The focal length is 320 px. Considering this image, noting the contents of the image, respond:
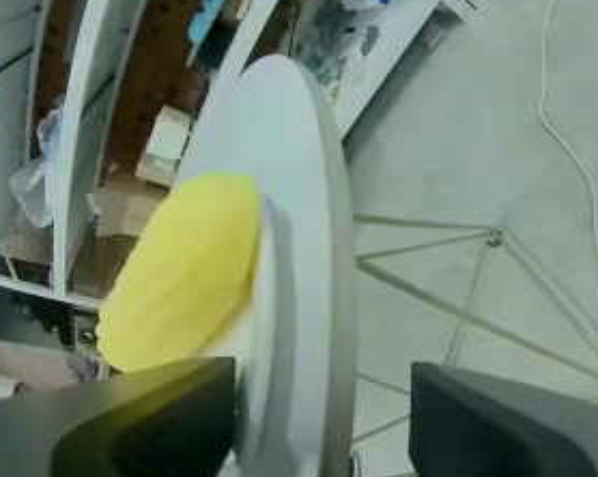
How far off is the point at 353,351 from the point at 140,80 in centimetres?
168.2

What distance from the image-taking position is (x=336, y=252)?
0.291 ft

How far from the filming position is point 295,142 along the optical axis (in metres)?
0.126

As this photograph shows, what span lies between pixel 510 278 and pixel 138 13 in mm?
1598

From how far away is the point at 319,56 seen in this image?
1114 millimetres

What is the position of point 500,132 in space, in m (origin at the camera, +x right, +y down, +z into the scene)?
(0.494, -0.256, 0.687)

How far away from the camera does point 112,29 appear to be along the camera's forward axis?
926 mm

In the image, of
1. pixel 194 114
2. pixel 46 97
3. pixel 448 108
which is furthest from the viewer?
pixel 46 97

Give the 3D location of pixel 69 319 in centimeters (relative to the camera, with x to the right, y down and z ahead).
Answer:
(-163.2, 59.9, 207.7)

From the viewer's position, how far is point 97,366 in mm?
2445

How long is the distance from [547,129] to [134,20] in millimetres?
1522

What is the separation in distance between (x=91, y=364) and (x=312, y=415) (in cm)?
313.2

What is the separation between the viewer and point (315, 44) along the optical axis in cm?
112.4

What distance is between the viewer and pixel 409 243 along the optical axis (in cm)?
87.8

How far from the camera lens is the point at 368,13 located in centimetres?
99.0

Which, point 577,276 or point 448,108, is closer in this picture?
point 577,276

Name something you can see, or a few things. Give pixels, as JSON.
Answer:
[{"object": "corn", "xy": [183, 271]}]

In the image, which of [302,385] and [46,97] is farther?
[46,97]
